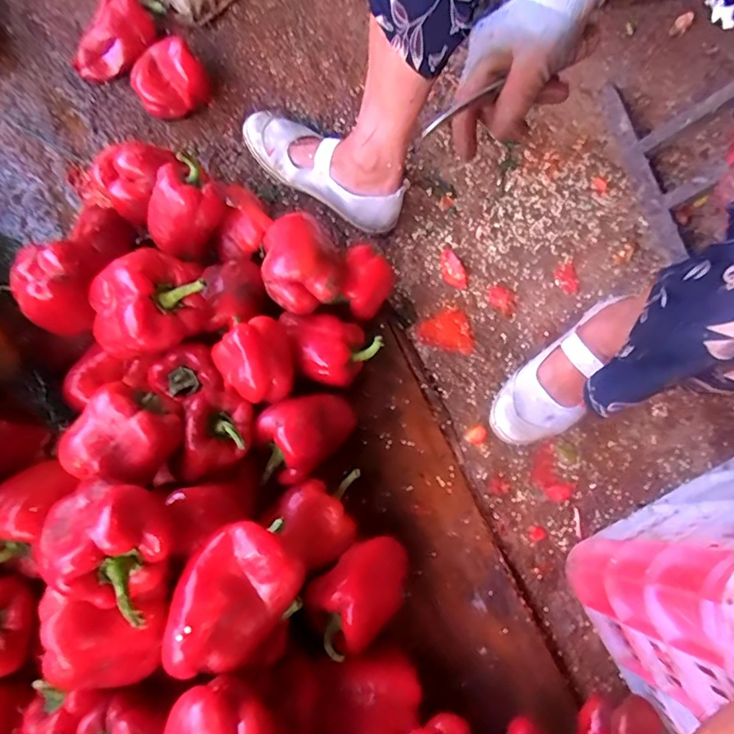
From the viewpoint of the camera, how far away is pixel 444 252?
27.97 inches

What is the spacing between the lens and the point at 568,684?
58.5 cm

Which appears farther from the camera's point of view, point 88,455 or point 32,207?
point 32,207

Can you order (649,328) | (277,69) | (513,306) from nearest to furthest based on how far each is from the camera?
(649,328), (513,306), (277,69)

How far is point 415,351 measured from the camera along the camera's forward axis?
0.686 metres

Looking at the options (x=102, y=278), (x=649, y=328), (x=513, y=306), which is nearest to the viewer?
(x=649, y=328)

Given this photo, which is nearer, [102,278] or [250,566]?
[250,566]

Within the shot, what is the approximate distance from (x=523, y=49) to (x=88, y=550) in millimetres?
485

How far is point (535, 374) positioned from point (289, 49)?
0.629 metres

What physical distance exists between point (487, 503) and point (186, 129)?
0.680 meters

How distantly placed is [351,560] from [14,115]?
0.804 meters

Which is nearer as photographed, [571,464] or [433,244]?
[571,464]

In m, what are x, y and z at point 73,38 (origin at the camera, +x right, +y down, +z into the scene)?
(-0.470, -0.525, 0.846)

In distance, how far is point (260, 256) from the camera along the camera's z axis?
2.208 ft

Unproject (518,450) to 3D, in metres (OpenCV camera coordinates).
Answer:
(0.188, 0.104, 0.655)

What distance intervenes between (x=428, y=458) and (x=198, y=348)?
298mm

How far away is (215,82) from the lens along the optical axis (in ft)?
2.609

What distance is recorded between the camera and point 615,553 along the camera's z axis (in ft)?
1.726

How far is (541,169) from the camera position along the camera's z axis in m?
0.755

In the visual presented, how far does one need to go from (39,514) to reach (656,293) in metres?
0.576

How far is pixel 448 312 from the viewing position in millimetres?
700

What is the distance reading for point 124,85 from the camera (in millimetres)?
814

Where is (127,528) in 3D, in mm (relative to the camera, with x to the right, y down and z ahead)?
(-182, 123, 398)
